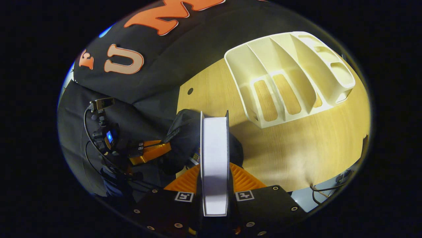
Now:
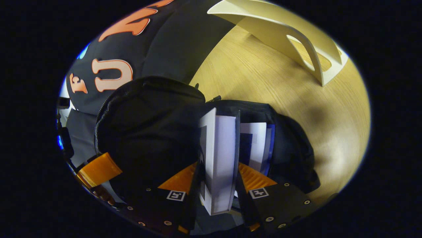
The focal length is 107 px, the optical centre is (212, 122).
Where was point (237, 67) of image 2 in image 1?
[224, 94]
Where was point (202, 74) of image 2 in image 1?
[198, 82]
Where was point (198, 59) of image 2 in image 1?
[199, 68]
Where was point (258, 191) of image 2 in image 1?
on the gripper
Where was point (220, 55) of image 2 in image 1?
[217, 74]
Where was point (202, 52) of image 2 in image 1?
[204, 64]
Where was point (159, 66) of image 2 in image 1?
[166, 66]
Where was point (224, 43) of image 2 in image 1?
[224, 65]
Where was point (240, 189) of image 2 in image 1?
on the gripper
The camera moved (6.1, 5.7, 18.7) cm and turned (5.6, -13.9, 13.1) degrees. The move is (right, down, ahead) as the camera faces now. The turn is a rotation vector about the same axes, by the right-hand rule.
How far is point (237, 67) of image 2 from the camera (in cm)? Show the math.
Match in image 1: (224, 94)
Lens distortion: too large to triangulate
Depth ≈ 26.3 cm
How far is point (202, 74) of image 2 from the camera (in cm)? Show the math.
Match in image 1: (198, 82)
Lens distortion: too large to triangulate
Depth ≈ 47.4 cm
